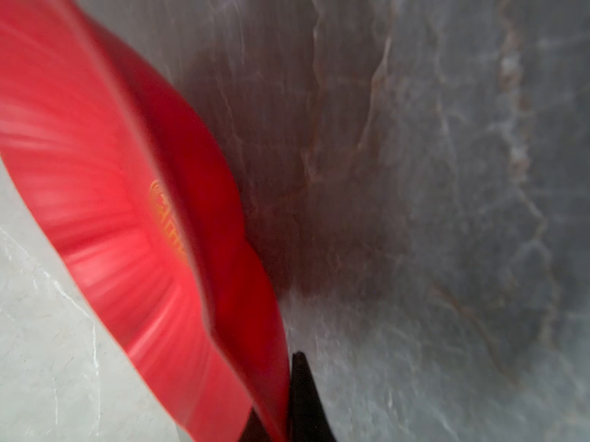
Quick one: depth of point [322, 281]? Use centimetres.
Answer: Roughly 10.2 centimetres from the viewpoint.
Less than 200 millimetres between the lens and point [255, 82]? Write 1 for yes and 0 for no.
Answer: 1
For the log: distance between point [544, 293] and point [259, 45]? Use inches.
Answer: Roughly 4.0 inches in a straight line.
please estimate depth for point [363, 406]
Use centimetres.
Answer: 11.0 centimetres.
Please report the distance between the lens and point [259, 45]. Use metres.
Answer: Looks like 0.084 metres.
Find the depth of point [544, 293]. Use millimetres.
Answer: It's about 57 millimetres away.
